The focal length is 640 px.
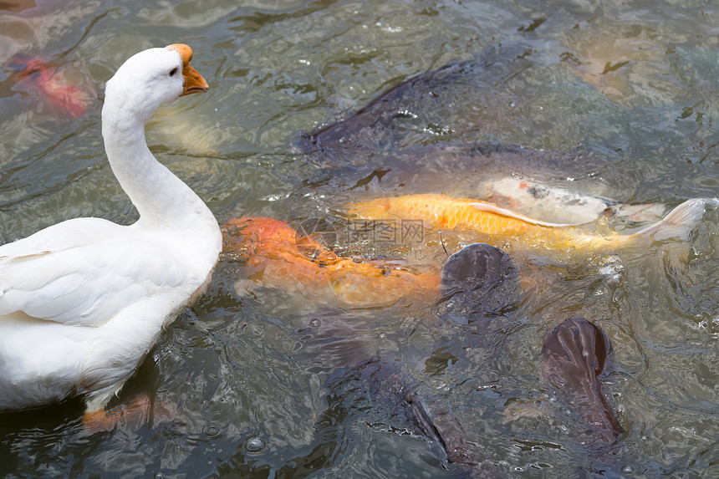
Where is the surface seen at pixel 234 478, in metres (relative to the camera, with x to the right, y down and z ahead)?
(-0.61, 1.17, 3.14)

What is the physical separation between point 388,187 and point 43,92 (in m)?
3.22

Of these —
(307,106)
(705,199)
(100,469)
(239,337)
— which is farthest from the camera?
(307,106)

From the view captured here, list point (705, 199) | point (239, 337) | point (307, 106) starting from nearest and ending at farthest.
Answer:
point (239, 337) → point (705, 199) → point (307, 106)

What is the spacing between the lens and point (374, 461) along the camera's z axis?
321 centimetres

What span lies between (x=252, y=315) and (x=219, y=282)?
0.37m

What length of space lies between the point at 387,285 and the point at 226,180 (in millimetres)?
1737

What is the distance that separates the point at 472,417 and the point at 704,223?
7.60 ft

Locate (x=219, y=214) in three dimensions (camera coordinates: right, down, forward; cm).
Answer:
(-104, -19, 479)

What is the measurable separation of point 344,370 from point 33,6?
17.2 feet

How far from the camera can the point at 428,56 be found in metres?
6.10

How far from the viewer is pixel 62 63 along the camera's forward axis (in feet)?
19.5

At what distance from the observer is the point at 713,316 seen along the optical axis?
12.6 ft

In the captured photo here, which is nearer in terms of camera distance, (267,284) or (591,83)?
(267,284)

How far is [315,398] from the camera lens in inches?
138

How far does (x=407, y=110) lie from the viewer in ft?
17.8

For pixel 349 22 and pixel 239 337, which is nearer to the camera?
pixel 239 337

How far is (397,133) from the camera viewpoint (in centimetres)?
536

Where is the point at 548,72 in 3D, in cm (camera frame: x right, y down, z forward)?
(173, -152, 585)

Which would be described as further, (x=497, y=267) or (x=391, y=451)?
(x=497, y=267)

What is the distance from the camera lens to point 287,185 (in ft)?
16.3

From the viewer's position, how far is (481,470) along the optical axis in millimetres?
3070

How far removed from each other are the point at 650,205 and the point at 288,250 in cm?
257
